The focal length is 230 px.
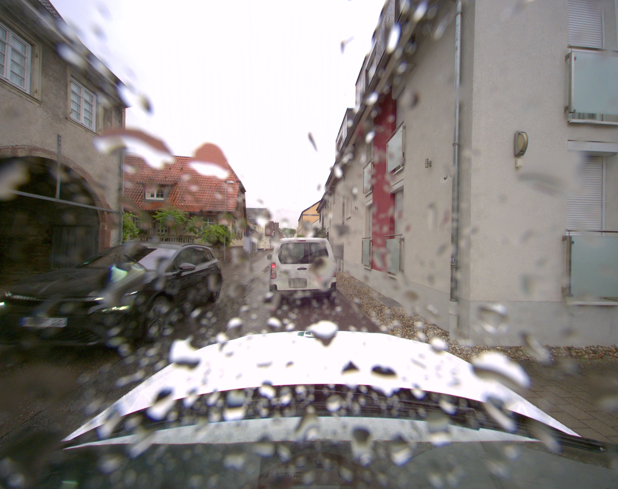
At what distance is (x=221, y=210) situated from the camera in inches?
744

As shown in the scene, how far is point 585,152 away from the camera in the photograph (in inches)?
151

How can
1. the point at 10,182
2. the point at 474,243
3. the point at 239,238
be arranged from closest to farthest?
the point at 474,243
the point at 10,182
the point at 239,238

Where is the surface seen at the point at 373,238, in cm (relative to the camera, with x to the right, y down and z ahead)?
(217, -17, 840)

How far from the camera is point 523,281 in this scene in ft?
12.3

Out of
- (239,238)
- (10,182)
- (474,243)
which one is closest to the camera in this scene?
(474,243)

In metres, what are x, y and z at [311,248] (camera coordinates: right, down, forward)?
(-0.04, 0.15, 5.97)

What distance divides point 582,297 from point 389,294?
3738mm

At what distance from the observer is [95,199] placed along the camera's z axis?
26.2 feet

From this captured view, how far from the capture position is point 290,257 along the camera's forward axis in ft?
19.4

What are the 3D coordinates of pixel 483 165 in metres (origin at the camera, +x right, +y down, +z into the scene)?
(2.73, -1.22, 3.71)

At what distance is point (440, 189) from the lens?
442 centimetres

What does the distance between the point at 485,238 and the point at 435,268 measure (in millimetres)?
1074

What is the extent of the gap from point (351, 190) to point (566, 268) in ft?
29.9

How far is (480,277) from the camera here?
12.1 ft

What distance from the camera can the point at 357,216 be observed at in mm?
10781

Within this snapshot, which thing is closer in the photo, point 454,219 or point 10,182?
point 454,219

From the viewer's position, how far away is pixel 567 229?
393 cm

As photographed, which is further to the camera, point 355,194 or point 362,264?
point 355,194

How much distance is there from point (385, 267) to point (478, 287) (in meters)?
3.34

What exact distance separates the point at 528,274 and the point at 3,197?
1503 centimetres

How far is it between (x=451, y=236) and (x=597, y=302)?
255 centimetres
